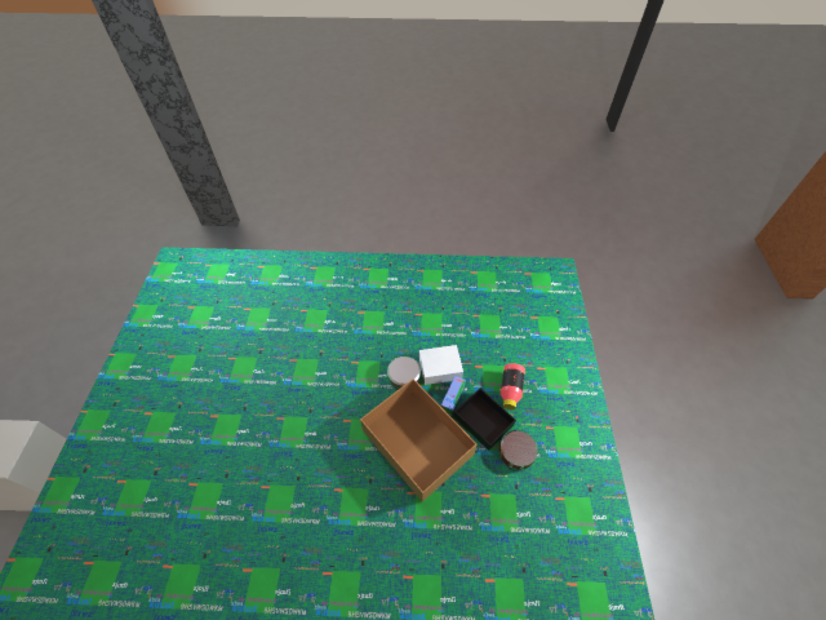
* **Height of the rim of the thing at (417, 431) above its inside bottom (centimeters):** 6.5
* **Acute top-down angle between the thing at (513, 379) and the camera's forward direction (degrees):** 14
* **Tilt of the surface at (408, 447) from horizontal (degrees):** 0
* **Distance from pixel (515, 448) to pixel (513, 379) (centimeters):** 17.1
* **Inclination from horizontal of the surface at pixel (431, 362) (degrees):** 0
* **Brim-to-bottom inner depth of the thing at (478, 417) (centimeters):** 3.0
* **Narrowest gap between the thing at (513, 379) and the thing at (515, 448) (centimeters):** 5.7
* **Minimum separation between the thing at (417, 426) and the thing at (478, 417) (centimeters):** 2.9
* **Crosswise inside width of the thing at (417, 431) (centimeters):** 15.7
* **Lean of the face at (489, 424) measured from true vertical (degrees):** 90
